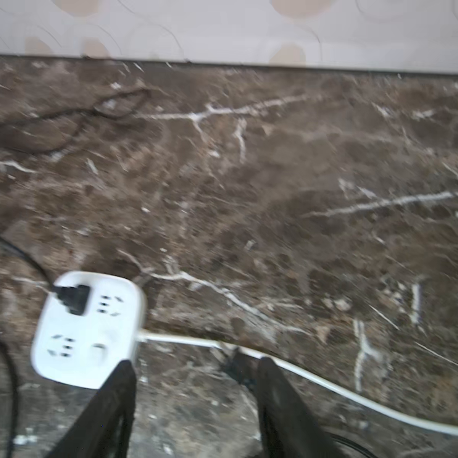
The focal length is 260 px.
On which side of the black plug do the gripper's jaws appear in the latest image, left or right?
right

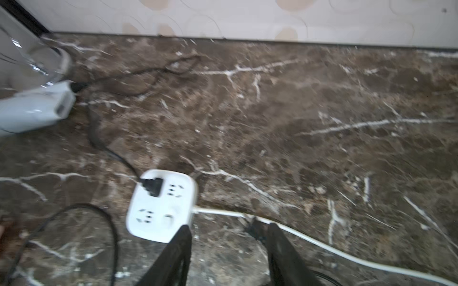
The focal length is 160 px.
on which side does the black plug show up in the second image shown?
left

